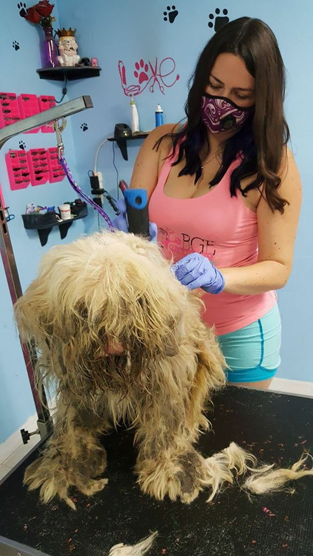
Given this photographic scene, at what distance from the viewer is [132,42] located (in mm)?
2080

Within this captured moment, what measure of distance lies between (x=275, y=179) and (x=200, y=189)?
229mm

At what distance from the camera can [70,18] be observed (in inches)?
85.0

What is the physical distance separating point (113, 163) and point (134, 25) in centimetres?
71

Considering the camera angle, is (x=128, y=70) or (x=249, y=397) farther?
(x=128, y=70)

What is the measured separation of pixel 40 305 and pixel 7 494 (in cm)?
47

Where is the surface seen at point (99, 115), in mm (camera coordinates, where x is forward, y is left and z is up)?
(2277, 327, 935)

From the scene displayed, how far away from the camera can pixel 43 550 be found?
758 mm

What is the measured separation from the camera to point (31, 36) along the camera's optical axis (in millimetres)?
1987

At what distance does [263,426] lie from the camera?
3.41 ft

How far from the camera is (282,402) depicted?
3.67 ft

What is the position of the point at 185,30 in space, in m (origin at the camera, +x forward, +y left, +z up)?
(1.98, -0.14, 1.23)

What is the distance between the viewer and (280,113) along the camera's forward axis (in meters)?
1.09

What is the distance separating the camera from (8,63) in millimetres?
1864

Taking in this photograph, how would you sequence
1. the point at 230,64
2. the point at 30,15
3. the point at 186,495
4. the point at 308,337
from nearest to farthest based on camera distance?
the point at 186,495 < the point at 230,64 < the point at 30,15 < the point at 308,337

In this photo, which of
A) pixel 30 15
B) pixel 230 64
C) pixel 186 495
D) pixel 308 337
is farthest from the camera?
pixel 308 337

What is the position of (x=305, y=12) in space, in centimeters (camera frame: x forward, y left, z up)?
(179, -67, 120)

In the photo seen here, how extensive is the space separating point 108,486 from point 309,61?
1941mm

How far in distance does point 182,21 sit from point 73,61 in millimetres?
599

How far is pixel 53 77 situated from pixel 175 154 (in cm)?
129

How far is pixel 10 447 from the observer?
2041 millimetres

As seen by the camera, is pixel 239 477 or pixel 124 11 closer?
pixel 239 477
